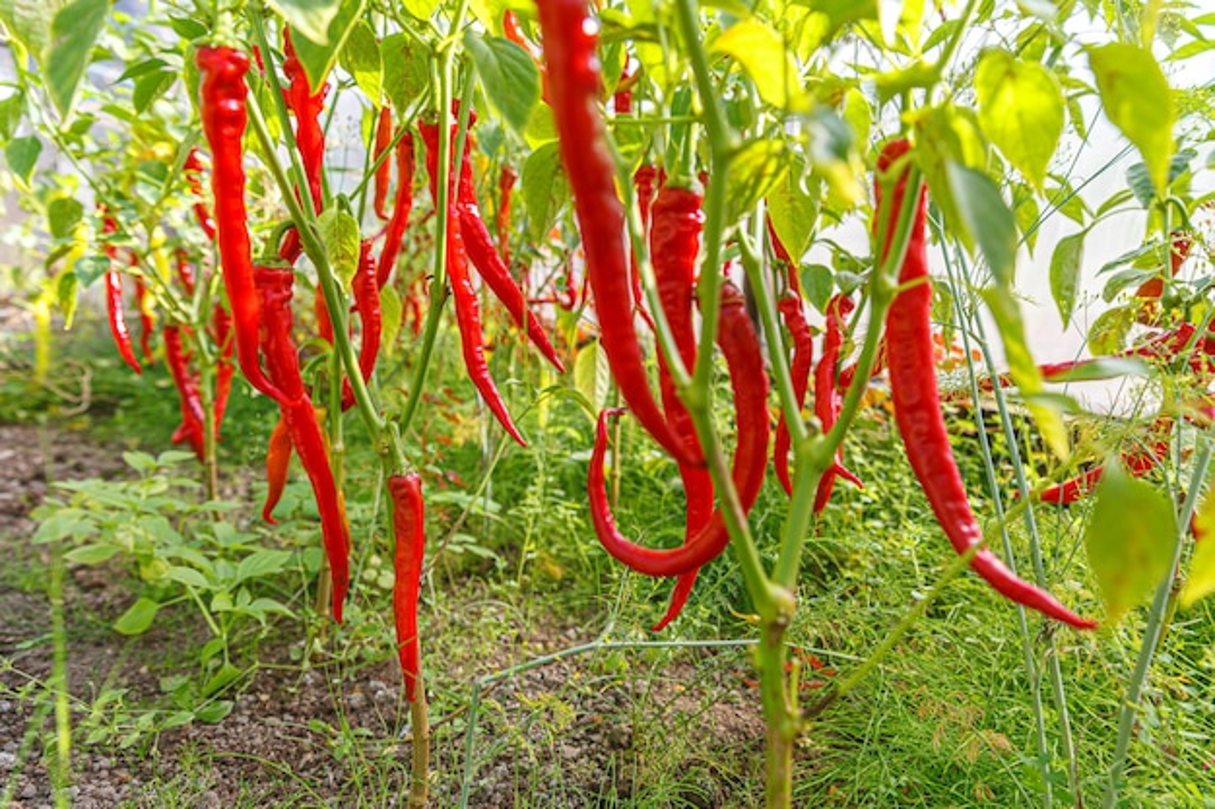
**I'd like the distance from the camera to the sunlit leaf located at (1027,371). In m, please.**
Approximately 0.492 metres.

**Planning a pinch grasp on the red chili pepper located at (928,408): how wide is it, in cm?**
Around 1.9 centimetres, I'd say.

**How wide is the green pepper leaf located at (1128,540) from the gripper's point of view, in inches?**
Approximately 1.3 inches.

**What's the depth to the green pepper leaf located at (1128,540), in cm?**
Depth: 50.9 centimetres.

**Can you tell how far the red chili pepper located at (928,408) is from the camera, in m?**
Looks like 0.611 metres.

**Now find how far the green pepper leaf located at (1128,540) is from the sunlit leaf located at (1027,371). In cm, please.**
The distance is about 7.5 centimetres.

